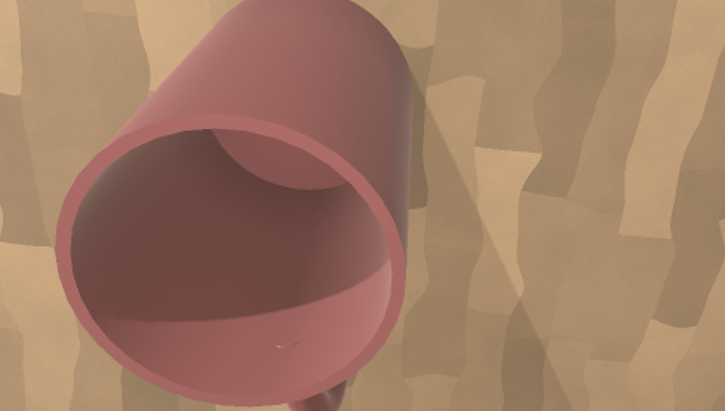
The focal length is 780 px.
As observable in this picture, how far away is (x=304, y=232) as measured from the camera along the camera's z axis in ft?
0.811

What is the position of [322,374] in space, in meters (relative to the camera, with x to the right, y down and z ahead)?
(-0.009, 0.038, 0.181)

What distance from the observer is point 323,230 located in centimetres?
24.5

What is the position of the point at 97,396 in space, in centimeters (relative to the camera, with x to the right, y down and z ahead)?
(-10.5, 7.6, 32.9)

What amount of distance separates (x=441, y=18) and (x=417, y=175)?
5.6 centimetres

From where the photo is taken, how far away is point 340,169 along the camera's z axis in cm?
15.4

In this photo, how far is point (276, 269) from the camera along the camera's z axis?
0.751 feet

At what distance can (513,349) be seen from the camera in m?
0.305

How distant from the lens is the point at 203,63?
0.184 m

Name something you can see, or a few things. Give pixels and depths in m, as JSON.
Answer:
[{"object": "mug", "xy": [251, 215], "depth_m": 0.251}]

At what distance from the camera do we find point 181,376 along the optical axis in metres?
0.184

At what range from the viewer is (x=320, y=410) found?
0.205 meters
